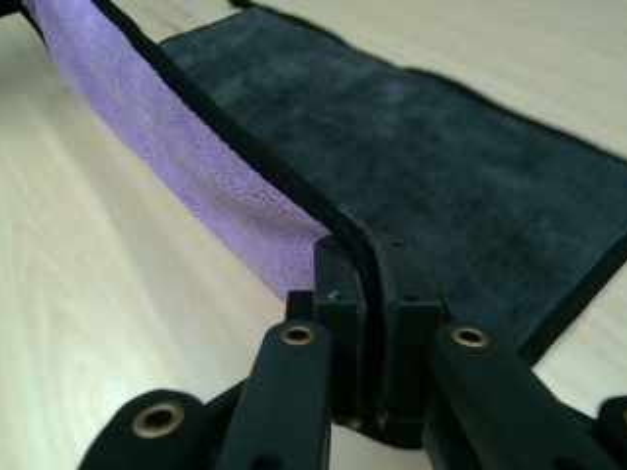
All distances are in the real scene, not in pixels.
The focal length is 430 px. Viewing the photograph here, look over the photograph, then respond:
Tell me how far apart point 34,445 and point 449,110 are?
11.53 inches

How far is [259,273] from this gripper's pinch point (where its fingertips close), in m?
0.111

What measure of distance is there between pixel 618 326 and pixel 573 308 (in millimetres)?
19

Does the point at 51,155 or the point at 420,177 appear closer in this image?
the point at 420,177

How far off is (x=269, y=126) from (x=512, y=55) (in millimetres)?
206

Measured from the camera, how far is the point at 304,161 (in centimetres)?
26.3

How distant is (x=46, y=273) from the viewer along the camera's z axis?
0.752ft

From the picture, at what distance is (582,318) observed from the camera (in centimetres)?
19.0

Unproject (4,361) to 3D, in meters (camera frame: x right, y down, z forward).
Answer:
(-0.143, 0.059, 0.197)

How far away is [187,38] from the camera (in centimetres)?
39.5

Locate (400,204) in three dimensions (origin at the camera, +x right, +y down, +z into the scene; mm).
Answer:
(48, -17, 236)

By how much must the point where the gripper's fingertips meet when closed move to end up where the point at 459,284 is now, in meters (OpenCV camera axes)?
(0.060, 0.017, 0.089)

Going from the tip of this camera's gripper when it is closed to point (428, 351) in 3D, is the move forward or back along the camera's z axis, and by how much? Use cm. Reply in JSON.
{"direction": "back", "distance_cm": 3.9}

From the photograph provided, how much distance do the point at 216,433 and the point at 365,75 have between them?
0.315 meters

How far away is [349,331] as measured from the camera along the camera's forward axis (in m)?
0.075

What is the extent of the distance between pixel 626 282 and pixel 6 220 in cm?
34.1

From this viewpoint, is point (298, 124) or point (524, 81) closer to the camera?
point (298, 124)

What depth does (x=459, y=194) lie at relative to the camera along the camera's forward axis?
0.237m

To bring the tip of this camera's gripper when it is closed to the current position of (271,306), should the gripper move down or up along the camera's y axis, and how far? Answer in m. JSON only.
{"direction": "down", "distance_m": 0.028}

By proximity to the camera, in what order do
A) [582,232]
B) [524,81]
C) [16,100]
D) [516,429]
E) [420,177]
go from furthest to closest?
[16,100]
[524,81]
[420,177]
[582,232]
[516,429]

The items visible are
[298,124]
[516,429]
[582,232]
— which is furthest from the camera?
[298,124]

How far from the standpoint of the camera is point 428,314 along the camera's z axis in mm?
73

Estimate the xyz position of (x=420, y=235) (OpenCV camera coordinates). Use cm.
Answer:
(5.5, 0.0, 22.1)

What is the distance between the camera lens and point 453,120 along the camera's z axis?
282 mm

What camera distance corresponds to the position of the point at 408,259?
3.53 inches

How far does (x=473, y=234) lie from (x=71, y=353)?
0.669 ft

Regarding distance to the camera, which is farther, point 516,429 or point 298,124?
point 298,124
